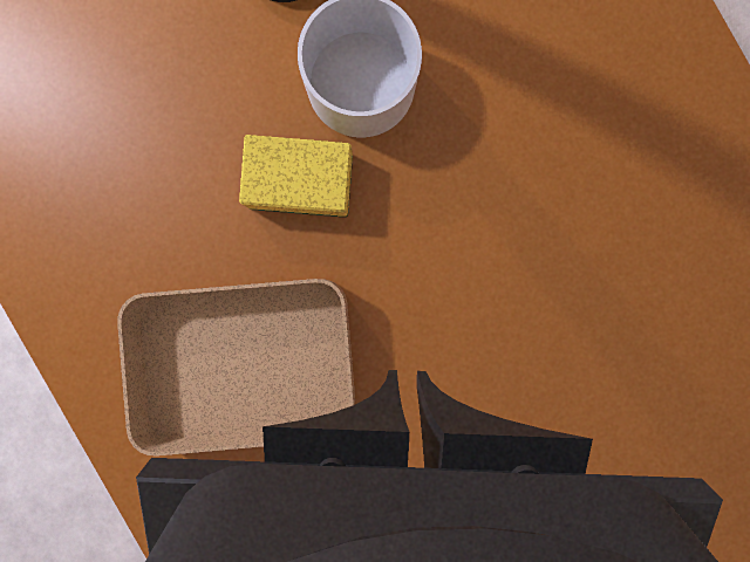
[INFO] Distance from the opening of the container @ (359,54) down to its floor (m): 0.050
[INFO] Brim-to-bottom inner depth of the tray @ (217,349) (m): 0.032
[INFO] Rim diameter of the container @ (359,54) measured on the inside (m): 0.102
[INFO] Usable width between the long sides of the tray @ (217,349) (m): 0.144
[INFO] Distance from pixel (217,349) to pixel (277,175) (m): 0.183
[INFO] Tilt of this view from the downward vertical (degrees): 1
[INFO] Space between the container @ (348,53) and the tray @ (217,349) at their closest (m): 0.148
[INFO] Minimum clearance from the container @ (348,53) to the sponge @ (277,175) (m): 0.017
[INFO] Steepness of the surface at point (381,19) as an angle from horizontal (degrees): 90
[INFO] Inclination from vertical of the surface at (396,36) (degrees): 1
